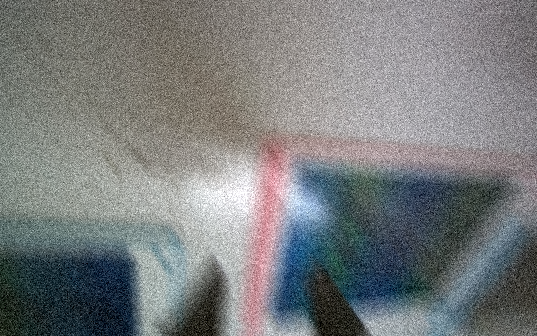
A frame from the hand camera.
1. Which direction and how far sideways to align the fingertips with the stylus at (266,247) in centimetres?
0.1 centimetres to the left.
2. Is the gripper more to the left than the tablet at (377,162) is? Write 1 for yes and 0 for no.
1
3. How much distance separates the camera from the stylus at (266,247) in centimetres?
About 15.7 centimetres.
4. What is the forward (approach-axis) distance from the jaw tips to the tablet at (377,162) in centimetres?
About 6.7 centimetres.
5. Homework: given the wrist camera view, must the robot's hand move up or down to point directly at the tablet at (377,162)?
Up.
